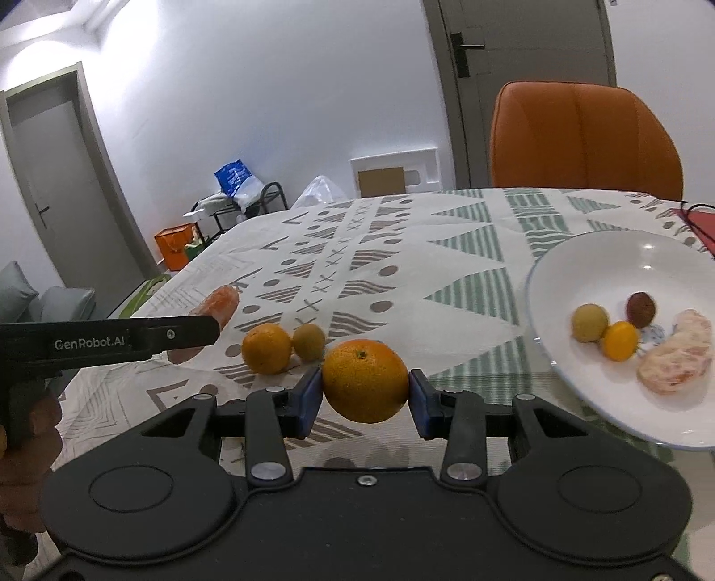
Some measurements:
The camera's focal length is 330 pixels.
Depth-wise, of the spot at pixel [343, 309] and the spot at pixel [172, 206], the nearer is the spot at pixel [343, 309].
Measured from the camera, the spot at pixel [256, 297] is 0.328 m away.
Seen from the camera, the spot at pixel [518, 386] lies further off than the spot at pixel [469, 456] by about 0.121 m.
